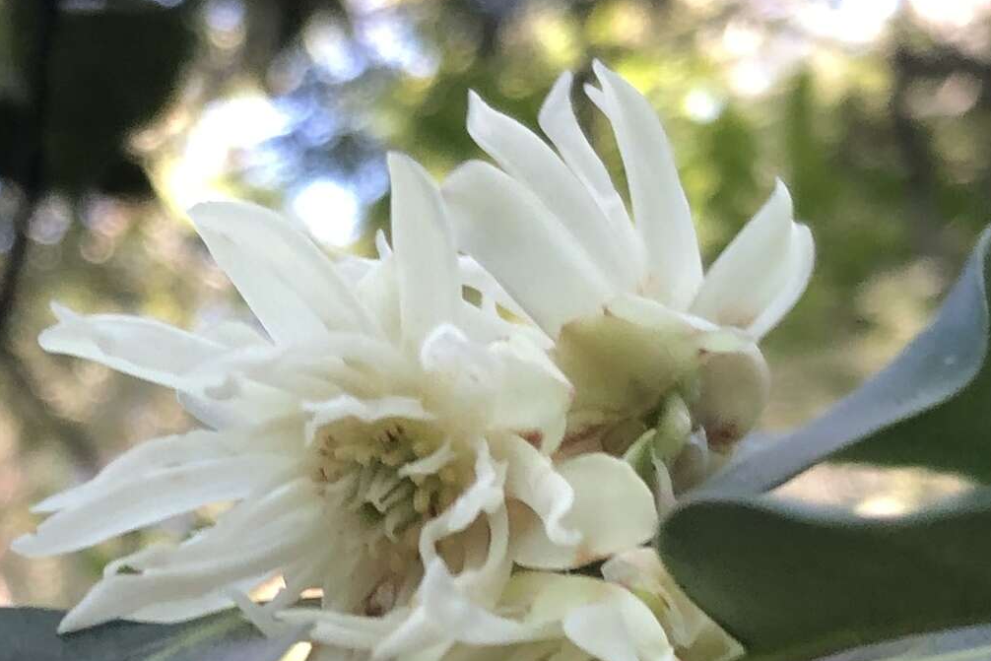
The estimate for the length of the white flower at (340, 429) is 2.8 cm.
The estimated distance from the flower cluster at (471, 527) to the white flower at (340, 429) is 0.9 cm.
